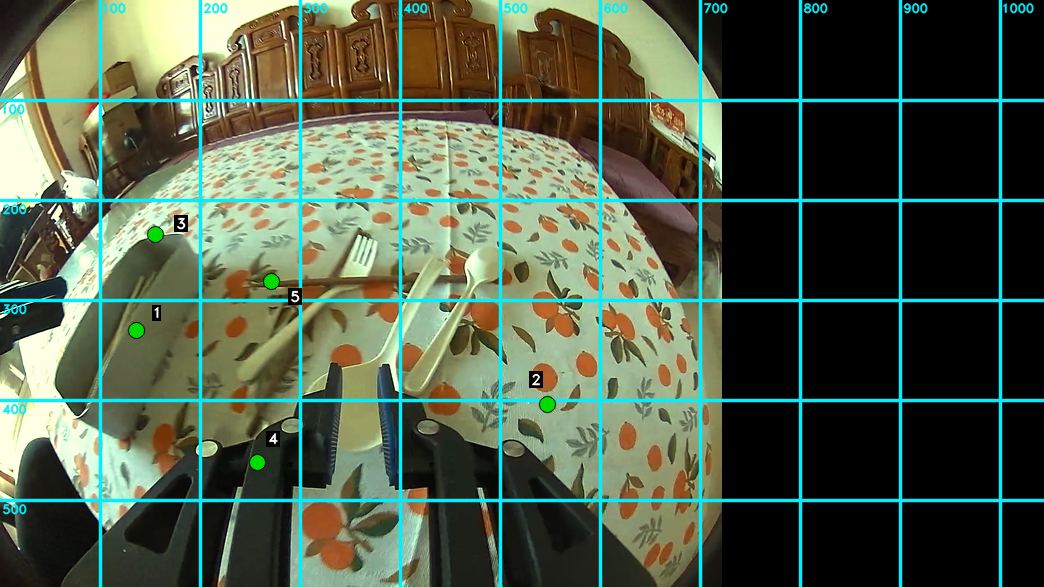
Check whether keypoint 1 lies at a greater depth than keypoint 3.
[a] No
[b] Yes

a

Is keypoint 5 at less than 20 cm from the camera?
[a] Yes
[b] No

b

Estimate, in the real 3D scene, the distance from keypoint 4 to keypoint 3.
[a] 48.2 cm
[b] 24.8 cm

a

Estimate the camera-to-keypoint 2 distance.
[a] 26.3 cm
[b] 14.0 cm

b

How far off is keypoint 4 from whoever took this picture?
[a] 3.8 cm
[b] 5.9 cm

b

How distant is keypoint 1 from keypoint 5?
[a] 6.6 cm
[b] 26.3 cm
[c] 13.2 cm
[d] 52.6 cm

c

